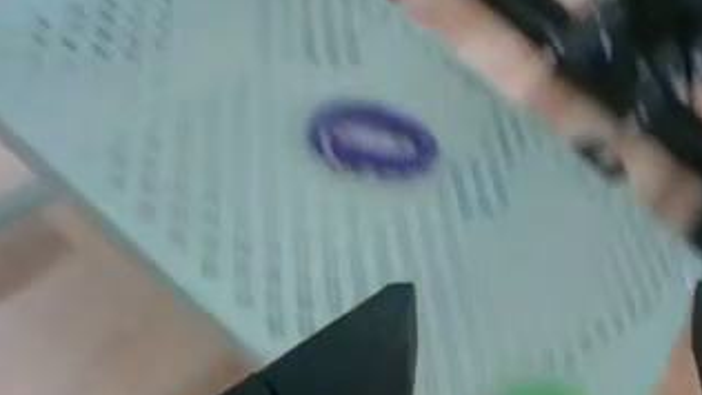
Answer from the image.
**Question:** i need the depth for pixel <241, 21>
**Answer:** About 0.365 meters.

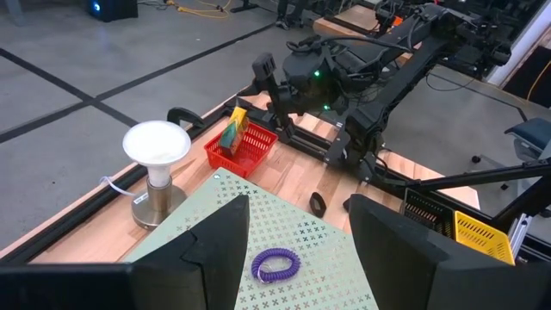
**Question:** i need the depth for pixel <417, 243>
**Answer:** About 0.066 meters.

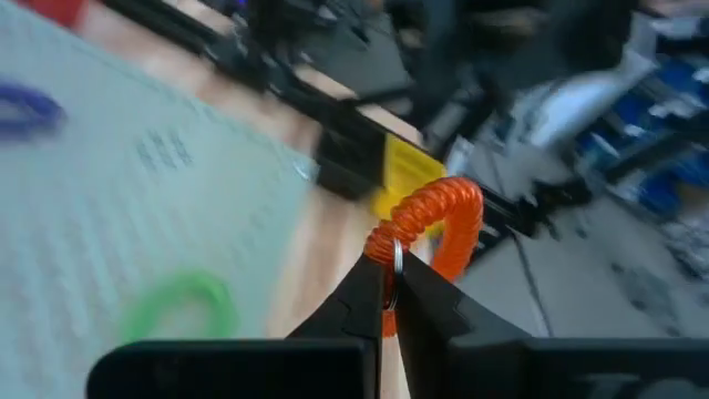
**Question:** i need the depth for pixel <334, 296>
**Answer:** About 0.074 meters.

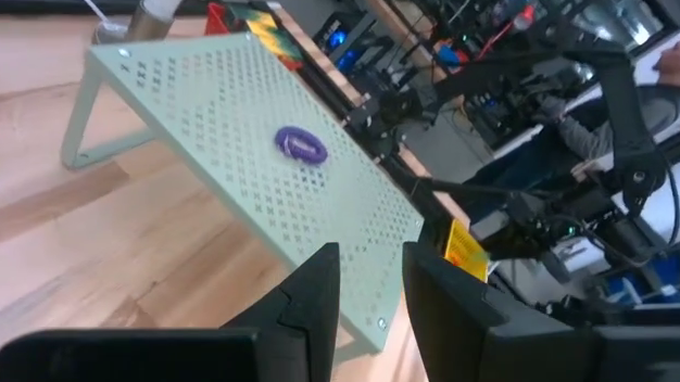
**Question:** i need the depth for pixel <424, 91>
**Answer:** About 0.678 meters.

